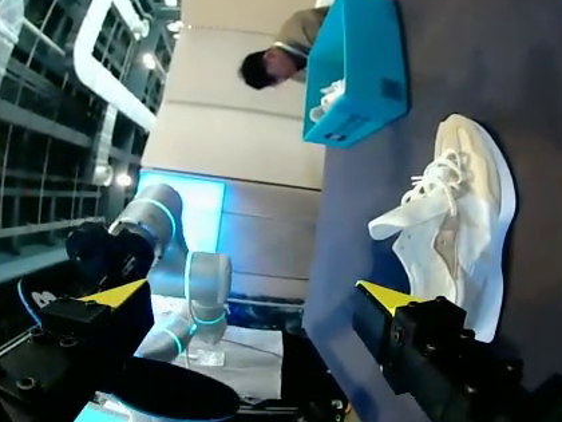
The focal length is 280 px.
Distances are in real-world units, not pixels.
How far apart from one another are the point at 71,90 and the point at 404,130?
6.32m

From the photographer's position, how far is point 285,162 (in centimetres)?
226.1

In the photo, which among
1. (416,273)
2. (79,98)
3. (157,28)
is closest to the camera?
(416,273)

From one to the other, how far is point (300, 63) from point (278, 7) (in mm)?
1212

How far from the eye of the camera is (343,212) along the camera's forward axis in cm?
81.7

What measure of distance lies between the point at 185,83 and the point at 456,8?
2.38 meters

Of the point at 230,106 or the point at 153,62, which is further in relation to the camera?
the point at 153,62

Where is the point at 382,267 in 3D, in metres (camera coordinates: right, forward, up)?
(0.211, 0.555, -0.119)

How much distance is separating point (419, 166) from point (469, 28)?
25.6cm

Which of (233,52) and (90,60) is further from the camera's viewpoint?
(90,60)

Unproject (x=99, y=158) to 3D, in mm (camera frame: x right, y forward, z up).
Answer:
(-4194, 5485, 1143)

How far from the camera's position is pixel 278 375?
1104 millimetres

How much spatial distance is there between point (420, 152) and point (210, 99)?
7.134ft

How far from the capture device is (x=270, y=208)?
2.18m

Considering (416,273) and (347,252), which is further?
(347,252)

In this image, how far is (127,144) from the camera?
20.230 ft

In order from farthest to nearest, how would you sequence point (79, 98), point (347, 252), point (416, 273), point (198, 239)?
point (79, 98), point (198, 239), point (347, 252), point (416, 273)

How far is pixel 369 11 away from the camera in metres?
0.48

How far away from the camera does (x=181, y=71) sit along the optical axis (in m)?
2.22

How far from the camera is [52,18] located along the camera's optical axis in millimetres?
2827

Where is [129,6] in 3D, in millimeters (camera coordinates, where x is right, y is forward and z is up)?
(-3078, 4050, 4212)

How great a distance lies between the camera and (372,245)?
0.61m

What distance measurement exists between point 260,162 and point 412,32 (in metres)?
1.83
